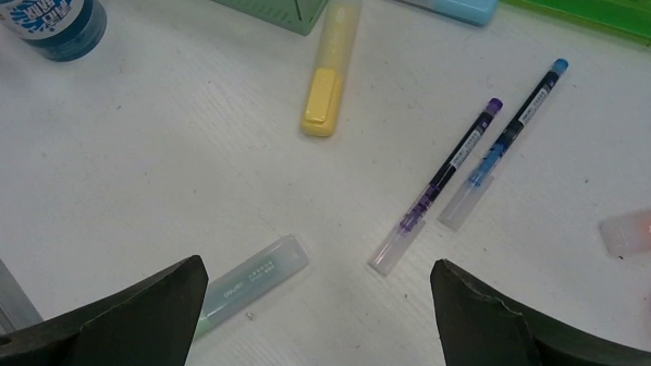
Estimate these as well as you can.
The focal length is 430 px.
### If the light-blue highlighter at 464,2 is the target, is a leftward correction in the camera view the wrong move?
Yes

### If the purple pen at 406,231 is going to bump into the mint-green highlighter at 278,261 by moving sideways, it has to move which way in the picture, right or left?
Left

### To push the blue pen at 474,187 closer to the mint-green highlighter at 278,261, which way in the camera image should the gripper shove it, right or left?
Left

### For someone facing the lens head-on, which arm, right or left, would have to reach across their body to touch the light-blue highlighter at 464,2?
Right

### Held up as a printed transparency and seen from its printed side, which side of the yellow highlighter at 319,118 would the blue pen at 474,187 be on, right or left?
Right

